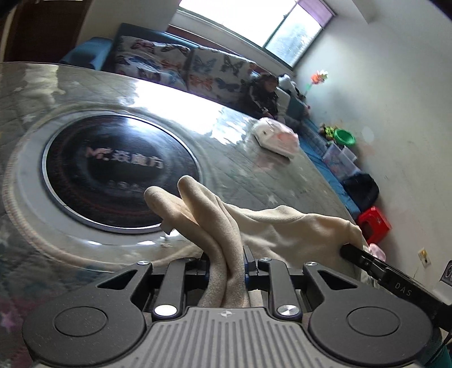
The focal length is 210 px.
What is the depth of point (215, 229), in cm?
12.8
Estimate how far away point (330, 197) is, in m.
0.555
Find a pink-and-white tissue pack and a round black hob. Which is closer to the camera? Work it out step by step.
Pink-and-white tissue pack: pixel (275, 137), depth ~ 50.9 cm
Round black hob: pixel (119, 172), depth ~ 23.5 cm
Depths: 23.5 < 50.9
Closer: round black hob
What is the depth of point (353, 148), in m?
2.001
